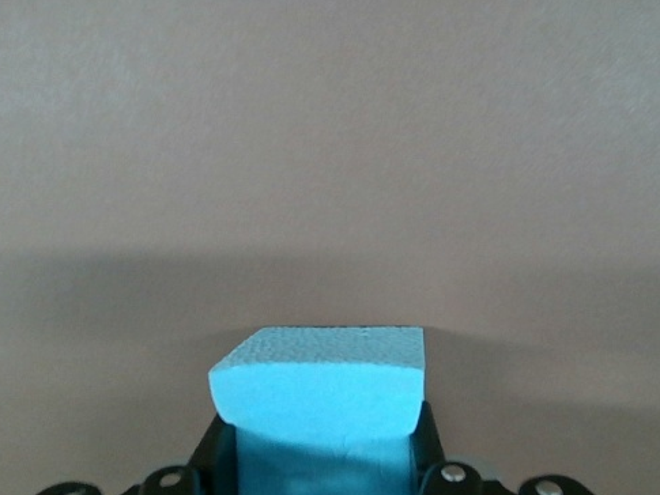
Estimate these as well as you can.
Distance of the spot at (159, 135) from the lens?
0.199 metres
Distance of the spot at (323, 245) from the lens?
0.194 metres
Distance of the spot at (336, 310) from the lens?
0.196 metres
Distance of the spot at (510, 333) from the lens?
0.186 metres
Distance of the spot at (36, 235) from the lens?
0.212 metres
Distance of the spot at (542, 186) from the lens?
0.178 metres
